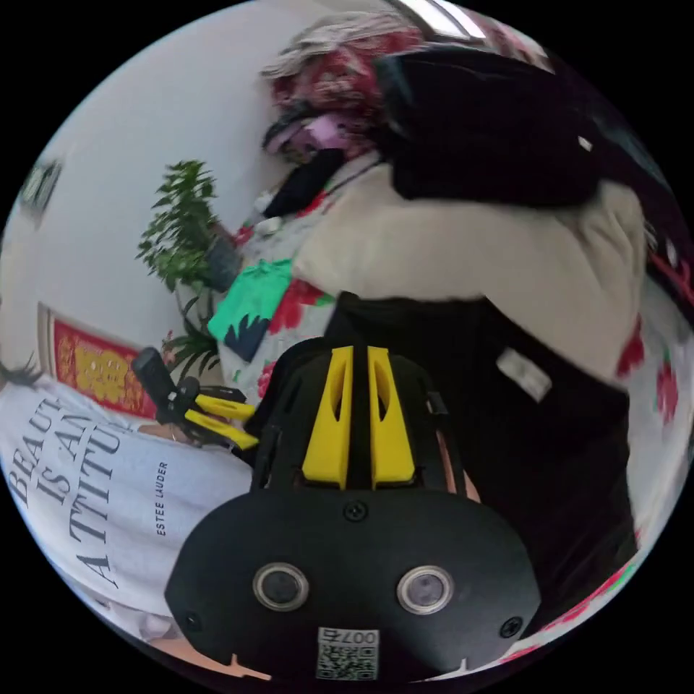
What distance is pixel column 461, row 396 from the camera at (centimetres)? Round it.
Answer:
17 cm
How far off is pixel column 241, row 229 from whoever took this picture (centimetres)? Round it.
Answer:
79 cm
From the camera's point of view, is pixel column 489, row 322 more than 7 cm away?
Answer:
Yes
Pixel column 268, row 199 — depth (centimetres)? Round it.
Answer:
63 cm
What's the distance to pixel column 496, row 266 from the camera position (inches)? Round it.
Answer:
7 in
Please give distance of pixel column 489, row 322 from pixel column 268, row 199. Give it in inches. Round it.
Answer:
34 in
